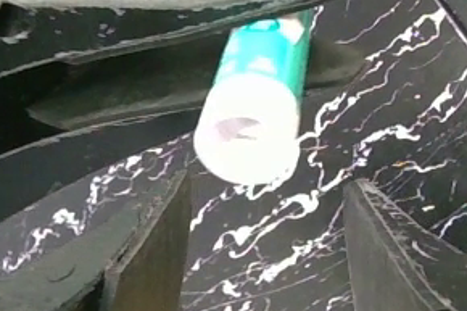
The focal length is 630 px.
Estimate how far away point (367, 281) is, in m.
0.117
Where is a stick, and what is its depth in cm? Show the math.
Pixel: (258, 102)
Opposite edges: (210, 90), (301, 100)
Size in pixels = √((301 - 210)² + (100 - 90)²) = 92 px
True size ≈ 1.9 cm
Distance = focal length × true size / size in pixels = 630 × 1.9 / 92 = 13.0 cm
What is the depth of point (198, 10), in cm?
14.1
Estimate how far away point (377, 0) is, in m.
0.532
